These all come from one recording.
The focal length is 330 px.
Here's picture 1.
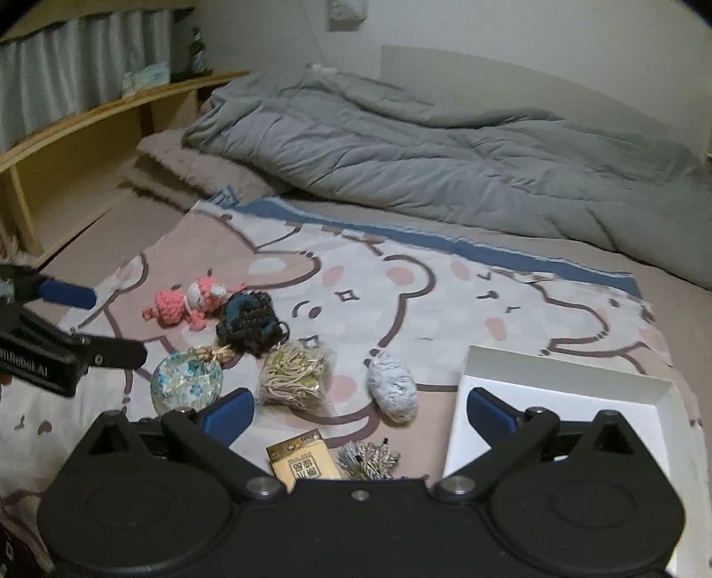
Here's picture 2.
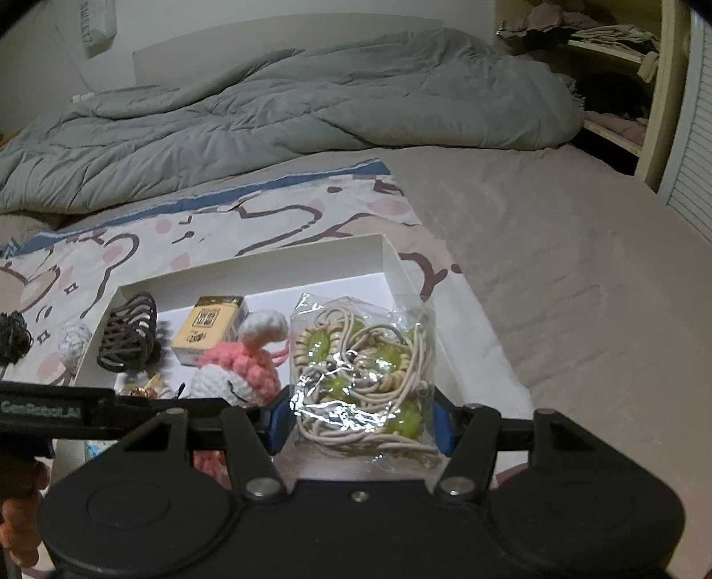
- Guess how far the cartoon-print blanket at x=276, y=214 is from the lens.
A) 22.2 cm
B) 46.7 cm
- B
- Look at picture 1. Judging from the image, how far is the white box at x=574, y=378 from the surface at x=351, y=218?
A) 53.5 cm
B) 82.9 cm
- A
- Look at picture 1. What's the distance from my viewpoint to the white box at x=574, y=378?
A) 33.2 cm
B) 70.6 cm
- A
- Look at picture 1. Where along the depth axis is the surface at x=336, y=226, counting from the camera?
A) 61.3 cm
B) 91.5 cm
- A
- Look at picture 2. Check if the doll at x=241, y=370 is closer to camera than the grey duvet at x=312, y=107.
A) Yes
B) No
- A
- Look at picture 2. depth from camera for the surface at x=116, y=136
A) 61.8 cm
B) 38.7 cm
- A
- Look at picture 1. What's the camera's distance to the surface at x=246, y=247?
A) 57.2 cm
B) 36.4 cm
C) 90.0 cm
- A
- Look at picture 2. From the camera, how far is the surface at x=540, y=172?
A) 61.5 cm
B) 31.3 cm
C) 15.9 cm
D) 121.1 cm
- A
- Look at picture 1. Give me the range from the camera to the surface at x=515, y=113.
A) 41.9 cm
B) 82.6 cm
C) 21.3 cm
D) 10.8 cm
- B
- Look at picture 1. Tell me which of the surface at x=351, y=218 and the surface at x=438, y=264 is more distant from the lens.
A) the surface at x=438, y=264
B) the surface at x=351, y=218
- B
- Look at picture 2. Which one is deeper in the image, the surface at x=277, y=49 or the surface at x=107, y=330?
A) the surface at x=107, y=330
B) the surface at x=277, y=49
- B
